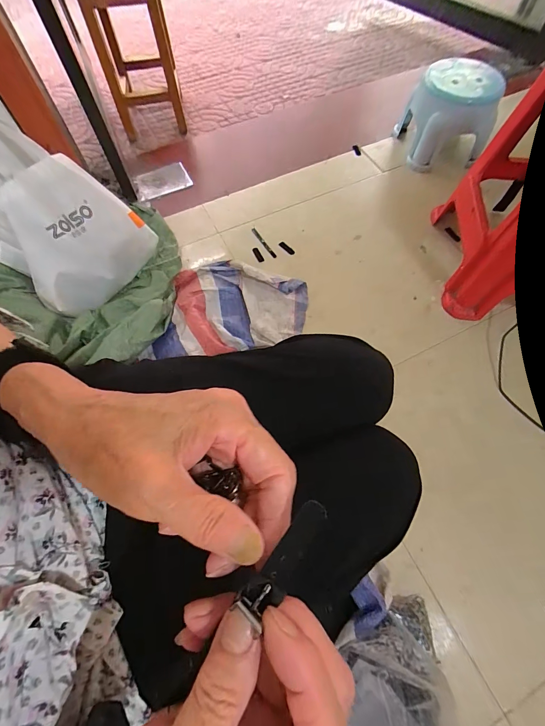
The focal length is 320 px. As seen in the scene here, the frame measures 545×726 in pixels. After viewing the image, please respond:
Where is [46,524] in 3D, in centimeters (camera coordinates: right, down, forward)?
(-14.0, 10.0, 20.0)

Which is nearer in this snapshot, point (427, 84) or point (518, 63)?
point (427, 84)

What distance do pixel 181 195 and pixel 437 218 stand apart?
79.4 centimetres

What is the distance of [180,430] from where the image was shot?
0.154 metres

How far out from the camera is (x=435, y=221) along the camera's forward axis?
96.6cm

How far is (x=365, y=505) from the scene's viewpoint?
1.023 feet

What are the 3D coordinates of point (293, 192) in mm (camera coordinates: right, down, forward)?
(66, -539, 1021)

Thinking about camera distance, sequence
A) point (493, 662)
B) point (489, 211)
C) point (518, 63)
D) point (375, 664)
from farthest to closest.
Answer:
point (518, 63)
point (489, 211)
point (493, 662)
point (375, 664)

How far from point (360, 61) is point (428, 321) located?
1505mm

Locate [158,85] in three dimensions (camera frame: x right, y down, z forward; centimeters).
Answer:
(-42.2, -103.4, 120.2)

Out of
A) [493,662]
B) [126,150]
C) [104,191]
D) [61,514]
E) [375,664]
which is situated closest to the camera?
[61,514]

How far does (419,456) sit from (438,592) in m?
0.237

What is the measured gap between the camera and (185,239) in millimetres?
943

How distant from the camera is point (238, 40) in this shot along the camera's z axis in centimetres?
142.9

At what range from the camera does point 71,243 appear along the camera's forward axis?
2.311 feet

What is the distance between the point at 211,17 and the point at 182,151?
3.606ft

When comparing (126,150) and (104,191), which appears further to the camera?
(126,150)

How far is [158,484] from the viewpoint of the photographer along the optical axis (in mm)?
137

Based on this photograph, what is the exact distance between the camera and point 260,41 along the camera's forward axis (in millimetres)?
1491

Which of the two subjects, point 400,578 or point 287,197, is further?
point 287,197

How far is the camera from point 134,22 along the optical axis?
137.2 centimetres

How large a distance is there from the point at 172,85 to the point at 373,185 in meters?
0.683

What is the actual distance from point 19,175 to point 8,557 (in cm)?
79.0
